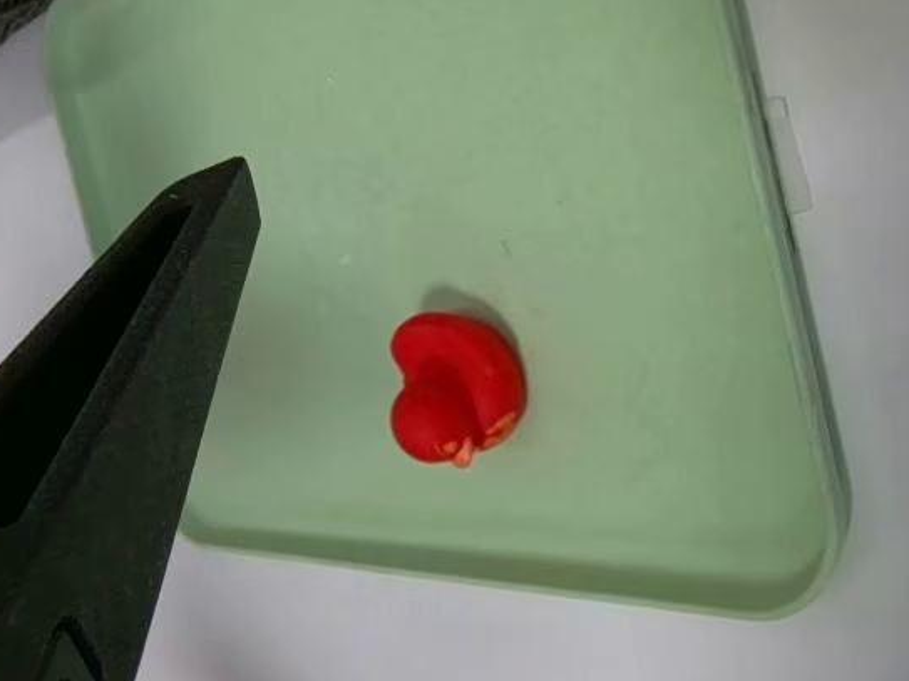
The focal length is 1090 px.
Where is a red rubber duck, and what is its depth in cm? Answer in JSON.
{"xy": [457, 410], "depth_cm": 34.1}
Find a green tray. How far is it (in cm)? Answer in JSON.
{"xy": [421, 17], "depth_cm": 35.8}
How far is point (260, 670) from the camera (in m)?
0.53
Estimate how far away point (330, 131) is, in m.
0.40
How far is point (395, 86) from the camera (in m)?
0.37
